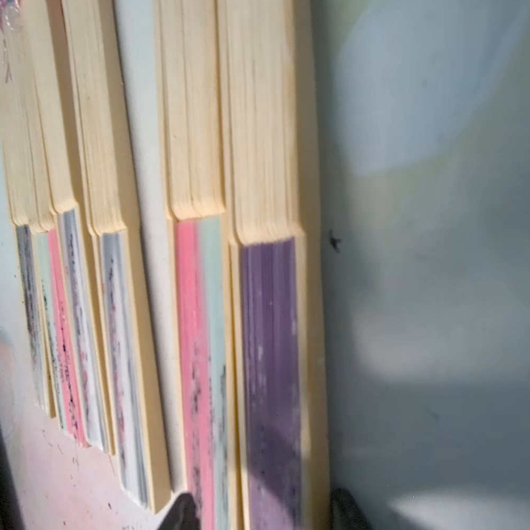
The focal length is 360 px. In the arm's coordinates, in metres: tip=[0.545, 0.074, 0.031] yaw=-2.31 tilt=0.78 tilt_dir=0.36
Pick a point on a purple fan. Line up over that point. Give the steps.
Purple fan: pixel (272, 359)
Spot straight below the gripper: (263, 497)
Gap right in the picture ≈ 0.004 m
Gap up in the picture ≈ 0.037 m
Picture right, in the arm's axes = (cos(yaw), sin(yaw)) = (cos(-2.31), sin(-2.31)) = (-0.674, -0.739)
Picture up, in the arm's axes = (-sin(yaw), cos(yaw)) = (0.739, -0.674)
Move = gap right × picture right + gap up × picture up = 0.004 × (-0.674, -0.739) + 0.037 × (0.739, -0.674) = (0.025, -0.028) m
New position = tip + move = (0.545, 0.074) + (0.025, -0.028) = (0.570, 0.046) m
Distance to move = √(0.025² + (-0.028)²) = 0.038 m
Lined up already (within 0.02 m)? 0.038 ≥ 0.02, so no
